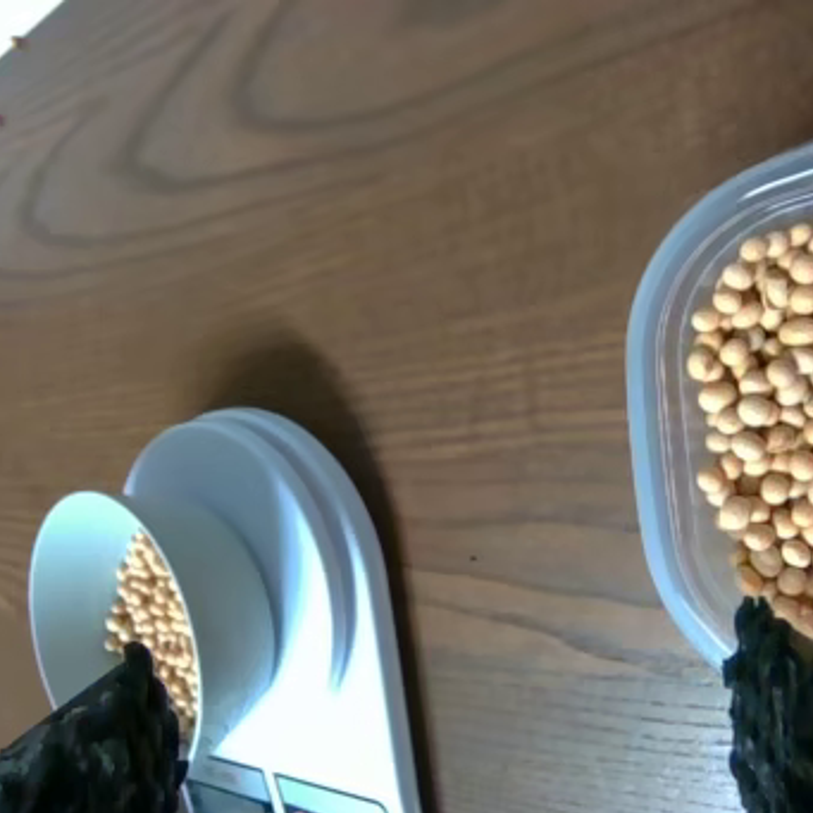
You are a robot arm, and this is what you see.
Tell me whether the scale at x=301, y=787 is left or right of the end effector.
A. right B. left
B. left
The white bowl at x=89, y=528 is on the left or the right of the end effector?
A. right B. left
B. left
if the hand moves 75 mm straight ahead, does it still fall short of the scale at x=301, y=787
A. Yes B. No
A. Yes
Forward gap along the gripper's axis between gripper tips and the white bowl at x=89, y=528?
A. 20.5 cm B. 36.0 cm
A. 20.5 cm
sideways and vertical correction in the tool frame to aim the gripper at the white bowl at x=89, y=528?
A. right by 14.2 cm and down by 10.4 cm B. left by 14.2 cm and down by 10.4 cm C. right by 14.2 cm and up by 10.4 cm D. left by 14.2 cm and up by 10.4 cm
B. left by 14.2 cm and down by 10.4 cm
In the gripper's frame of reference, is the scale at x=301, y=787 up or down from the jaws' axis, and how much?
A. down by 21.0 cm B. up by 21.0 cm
A. down by 21.0 cm
